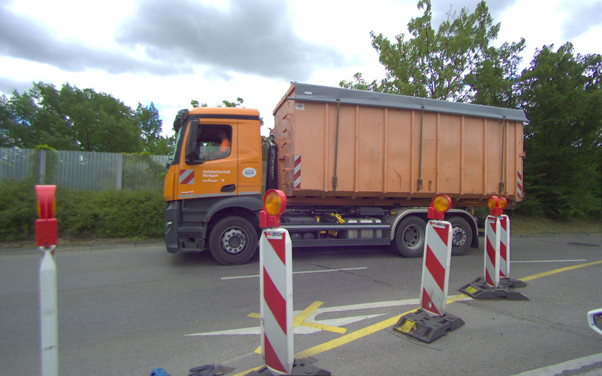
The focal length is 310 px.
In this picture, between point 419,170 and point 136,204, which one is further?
point 136,204

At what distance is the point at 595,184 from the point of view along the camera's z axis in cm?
1688

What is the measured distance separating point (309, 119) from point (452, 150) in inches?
151

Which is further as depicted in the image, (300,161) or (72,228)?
(72,228)

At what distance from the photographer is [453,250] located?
8.02 metres

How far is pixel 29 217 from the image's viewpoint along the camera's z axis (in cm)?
828

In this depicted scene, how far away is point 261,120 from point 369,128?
2547 millimetres

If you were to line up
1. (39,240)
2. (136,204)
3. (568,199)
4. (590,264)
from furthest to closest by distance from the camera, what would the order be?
(568,199), (136,204), (39,240), (590,264)

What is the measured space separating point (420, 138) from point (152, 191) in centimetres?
782

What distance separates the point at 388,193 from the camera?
772 centimetres

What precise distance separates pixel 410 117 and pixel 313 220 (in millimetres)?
3429

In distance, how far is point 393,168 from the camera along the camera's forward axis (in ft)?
24.4

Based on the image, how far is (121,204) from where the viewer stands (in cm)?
899

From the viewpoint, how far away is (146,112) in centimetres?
3420

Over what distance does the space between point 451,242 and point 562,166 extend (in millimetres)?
11227

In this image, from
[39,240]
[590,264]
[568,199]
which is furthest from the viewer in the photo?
[568,199]

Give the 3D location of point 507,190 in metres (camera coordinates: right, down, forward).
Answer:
(5.59, 0.01, 8.45)

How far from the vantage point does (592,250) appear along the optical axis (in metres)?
8.84

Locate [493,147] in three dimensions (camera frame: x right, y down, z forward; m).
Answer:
(5.09, -1.10, 8.29)

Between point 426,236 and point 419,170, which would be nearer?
point 426,236

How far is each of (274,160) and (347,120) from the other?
6.34ft

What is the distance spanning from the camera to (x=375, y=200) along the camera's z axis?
808 cm

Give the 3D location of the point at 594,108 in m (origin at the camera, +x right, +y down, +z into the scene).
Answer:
(11.93, -3.21, 12.63)
